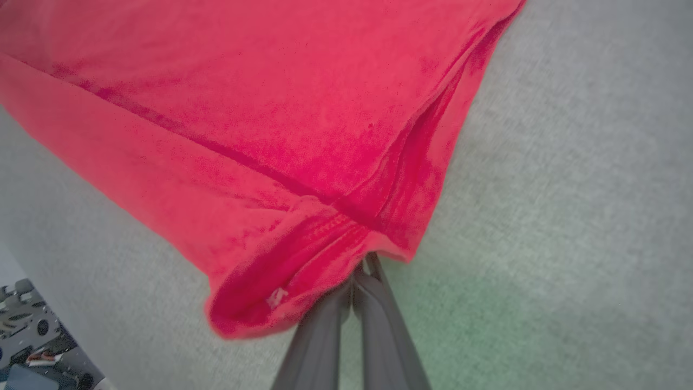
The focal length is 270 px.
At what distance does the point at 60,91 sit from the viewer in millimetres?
169

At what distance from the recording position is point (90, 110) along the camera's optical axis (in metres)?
0.164

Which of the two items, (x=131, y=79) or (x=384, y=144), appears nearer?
(x=384, y=144)

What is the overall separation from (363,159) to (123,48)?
0.606ft

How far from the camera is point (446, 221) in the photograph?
4.82 inches

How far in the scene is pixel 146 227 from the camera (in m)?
0.152

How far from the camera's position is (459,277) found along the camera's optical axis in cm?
11.7

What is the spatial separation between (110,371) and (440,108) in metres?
0.231

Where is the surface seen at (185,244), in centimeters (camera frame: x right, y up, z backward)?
(-8.3, -2.6, -13.8)

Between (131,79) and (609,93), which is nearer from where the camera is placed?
(609,93)

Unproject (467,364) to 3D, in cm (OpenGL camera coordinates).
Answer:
(5.1, -7.2, -11.1)

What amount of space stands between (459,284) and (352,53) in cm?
12.9

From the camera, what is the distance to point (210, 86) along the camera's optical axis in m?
0.157

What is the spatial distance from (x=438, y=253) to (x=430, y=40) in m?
0.108

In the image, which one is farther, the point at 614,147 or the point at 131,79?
the point at 131,79

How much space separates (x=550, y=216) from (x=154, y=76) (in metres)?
0.233

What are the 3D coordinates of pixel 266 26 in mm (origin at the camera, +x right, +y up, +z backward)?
(-48, 101, -158)

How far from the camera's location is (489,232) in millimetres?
119

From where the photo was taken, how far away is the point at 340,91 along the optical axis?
0.465 ft

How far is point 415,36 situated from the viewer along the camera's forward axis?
0.458 ft

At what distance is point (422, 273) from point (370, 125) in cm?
7.5
